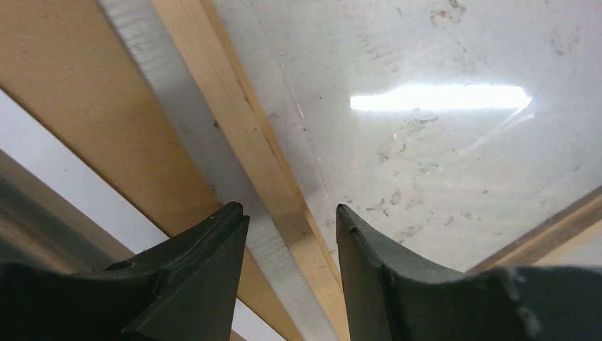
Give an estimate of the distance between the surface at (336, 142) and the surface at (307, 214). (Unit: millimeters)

42 millimeters

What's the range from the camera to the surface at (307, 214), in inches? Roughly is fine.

7 inches

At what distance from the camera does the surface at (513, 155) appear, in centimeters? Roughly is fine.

21 centimeters

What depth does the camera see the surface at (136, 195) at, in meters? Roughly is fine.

0.13 meters

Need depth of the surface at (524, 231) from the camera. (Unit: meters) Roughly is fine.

0.25 meters

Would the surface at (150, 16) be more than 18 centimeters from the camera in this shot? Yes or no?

No

